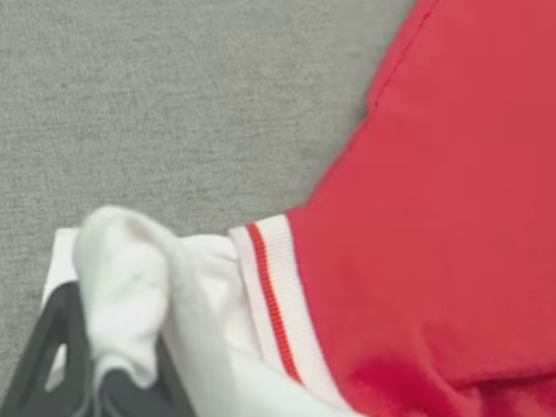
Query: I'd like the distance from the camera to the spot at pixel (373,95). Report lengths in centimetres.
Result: Close to 24.9 centimetres.
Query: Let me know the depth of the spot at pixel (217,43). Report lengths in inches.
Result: Roughly 10.0 inches from the viewpoint.
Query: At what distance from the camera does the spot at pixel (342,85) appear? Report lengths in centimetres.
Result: The depth is 25.1 centimetres.
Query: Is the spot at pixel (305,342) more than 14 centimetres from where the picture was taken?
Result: Yep.
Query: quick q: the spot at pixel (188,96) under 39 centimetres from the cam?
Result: Yep.
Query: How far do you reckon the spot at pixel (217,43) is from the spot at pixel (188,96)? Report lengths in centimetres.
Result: Roughly 3.3 centimetres in a straight line.
